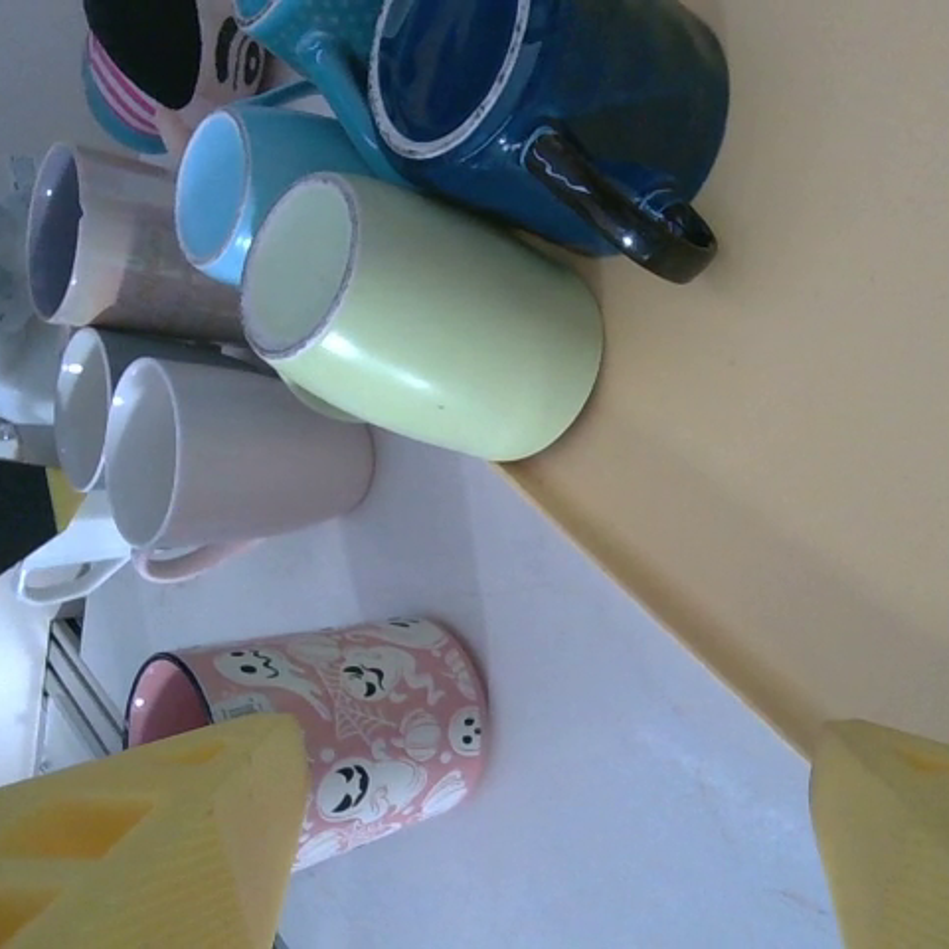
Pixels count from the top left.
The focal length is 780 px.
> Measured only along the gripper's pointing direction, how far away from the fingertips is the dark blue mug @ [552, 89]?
0.164 m.
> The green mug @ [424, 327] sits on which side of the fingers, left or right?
Left.
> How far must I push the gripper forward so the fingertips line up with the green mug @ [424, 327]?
0.156 m.
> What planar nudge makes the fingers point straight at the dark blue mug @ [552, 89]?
0.002 m to the left; 0.071 m up.
